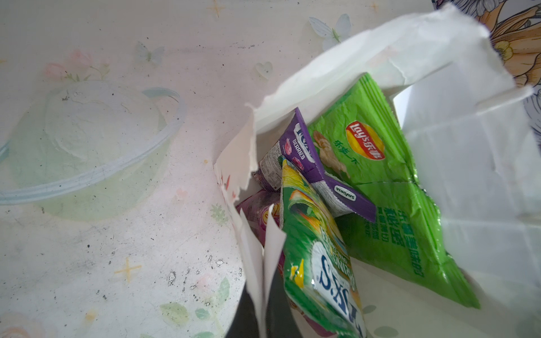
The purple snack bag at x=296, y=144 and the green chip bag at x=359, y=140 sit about five centimetres from each other.
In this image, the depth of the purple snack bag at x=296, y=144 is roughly fifteen centimetres.
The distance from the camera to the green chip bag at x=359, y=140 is fifteen centimetres.
